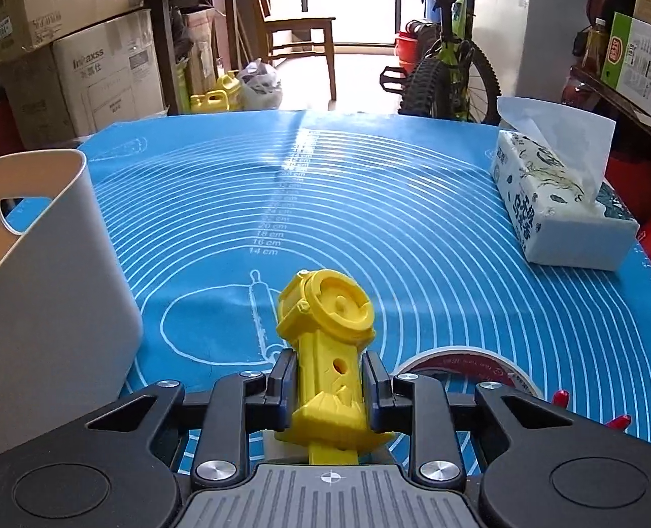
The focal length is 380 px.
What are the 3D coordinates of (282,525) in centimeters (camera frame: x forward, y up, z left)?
(4.5, -3.7, 0.6)

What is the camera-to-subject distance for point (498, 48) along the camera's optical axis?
3.908 ft

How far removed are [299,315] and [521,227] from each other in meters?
0.202

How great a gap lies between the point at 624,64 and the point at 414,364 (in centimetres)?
95.1

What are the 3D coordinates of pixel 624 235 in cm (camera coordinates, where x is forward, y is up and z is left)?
(21.0, 2.2, -21.4)

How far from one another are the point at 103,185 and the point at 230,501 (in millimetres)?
399

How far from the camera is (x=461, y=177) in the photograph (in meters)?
0.335

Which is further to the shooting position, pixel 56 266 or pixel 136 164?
pixel 136 164

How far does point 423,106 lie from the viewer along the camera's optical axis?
496 millimetres

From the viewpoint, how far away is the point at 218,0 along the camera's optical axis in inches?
51.28

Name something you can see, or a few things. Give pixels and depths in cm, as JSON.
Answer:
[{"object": "tissue pack", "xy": [556, 207], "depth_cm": 21.5}, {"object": "yellow plastic toy", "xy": [328, 339], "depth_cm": 12.7}, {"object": "blue silicone mat", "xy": [383, 202], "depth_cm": 30.5}, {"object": "bin", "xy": [28, 273], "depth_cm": 10.4}, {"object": "tape roll", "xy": [465, 367], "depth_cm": 18.4}]

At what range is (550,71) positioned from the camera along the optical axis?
3.208 ft

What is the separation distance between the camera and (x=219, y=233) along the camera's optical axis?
283mm

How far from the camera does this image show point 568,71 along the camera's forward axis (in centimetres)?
95.0

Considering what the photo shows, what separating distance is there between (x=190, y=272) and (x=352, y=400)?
0.179 meters

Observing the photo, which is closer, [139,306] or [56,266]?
[56,266]

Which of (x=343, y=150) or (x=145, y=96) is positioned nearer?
(x=343, y=150)

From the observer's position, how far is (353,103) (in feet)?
5.641
